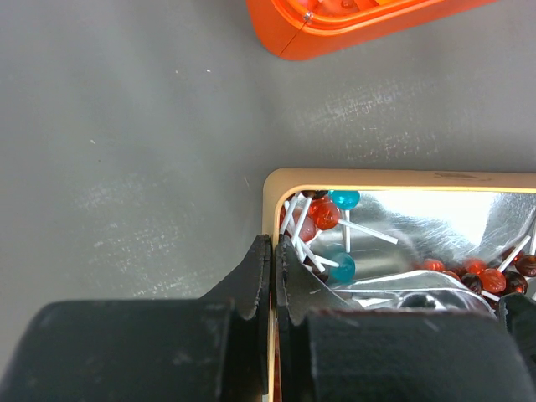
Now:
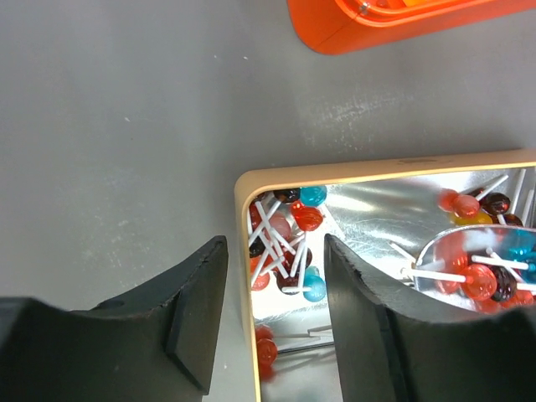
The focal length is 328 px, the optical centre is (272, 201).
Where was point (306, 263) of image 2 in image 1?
hidden
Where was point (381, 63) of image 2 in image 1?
[354, 65]
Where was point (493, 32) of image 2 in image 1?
[477, 22]
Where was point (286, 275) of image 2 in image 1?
moved
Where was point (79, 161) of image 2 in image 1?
[49, 186]
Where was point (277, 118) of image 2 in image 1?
[246, 130]
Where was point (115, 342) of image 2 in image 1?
on the gripper
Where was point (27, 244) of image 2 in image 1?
[6, 269]
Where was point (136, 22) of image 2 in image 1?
[93, 42]
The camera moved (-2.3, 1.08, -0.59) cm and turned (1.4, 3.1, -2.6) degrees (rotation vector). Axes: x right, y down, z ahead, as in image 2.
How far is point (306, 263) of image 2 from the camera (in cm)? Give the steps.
Same point in image 1: hidden, so can't triangulate
Depth by eye ≈ 18.2 cm
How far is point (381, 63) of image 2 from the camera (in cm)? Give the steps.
Same point in image 1: (354, 65)
Lens distortion: small
With the camera's turn undone = (354, 65) rotated by (-1.4, -3.1, 2.6) degrees = (340, 79)
Parallax in x = 340 - 381 = -41 px
Pixels from centre = 340 - 272 = 68 px
Depth = (focal length * move right - pixels from centre * move ahead) / parallax = (328 * (-2.3) - 68 * (-0.59)) / (-41) = (-754.4 - (-40.12)) / (-41) = -714.28 / (-41) = 17.4 cm
